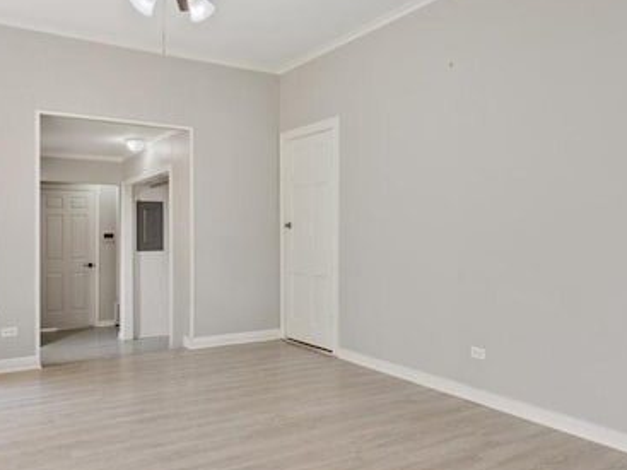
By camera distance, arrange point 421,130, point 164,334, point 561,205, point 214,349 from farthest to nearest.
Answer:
point 164,334 > point 214,349 > point 421,130 > point 561,205

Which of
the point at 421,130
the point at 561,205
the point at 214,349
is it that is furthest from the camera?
the point at 214,349

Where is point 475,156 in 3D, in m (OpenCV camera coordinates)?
(1.09, -0.54, 3.62)

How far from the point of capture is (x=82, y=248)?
7593 mm

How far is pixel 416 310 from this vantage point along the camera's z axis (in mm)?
4072

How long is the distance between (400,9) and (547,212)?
200 centimetres

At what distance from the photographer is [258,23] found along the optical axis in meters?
4.33

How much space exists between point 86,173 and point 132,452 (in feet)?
18.8

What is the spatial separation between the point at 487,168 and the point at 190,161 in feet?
9.41

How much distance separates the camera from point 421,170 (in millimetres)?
4032

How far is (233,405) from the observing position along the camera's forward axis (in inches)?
136

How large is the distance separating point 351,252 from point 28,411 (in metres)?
2.78

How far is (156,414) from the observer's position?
3.26 m

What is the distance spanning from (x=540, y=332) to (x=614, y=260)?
2.01ft

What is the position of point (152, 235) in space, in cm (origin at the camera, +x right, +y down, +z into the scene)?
(-214, 0, 676)

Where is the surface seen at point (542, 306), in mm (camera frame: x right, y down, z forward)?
(1362, 428, 3226)

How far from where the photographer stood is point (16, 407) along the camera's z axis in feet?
10.9

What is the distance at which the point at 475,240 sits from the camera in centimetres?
361

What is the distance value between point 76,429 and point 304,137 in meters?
3.40

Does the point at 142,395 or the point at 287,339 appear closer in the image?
the point at 142,395

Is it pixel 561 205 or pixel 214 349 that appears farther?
pixel 214 349

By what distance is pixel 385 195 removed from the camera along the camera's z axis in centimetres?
434

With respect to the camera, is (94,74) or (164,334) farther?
(164,334)
